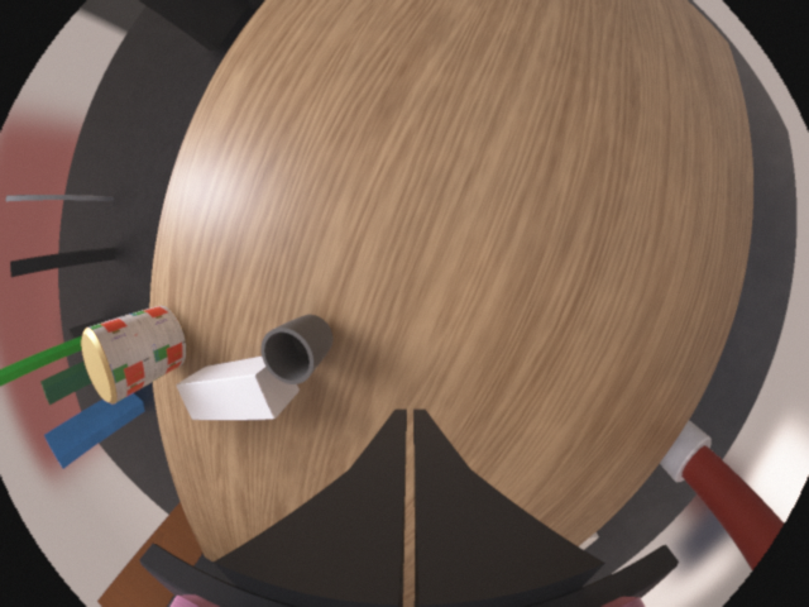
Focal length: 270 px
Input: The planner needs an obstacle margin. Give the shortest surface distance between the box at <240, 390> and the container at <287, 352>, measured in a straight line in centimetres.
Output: 1.2 cm
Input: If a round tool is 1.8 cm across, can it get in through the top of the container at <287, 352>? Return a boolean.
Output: true
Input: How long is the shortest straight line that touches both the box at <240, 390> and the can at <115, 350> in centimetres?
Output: 2.9 cm
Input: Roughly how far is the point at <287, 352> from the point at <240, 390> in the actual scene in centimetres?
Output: 5.0 cm
